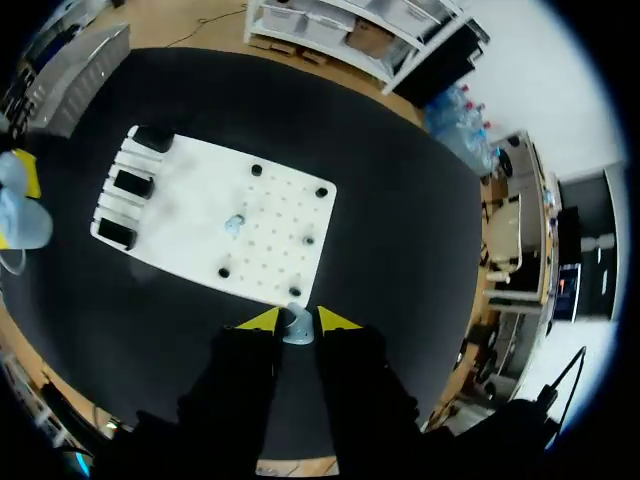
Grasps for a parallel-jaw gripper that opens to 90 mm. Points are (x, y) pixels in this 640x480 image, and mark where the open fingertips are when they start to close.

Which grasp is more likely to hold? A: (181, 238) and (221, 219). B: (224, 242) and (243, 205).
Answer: B

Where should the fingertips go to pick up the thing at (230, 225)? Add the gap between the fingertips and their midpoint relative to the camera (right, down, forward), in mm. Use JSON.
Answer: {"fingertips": [[222, 217], [250, 233]], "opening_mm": 35, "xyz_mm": [-74, -8, 214]}

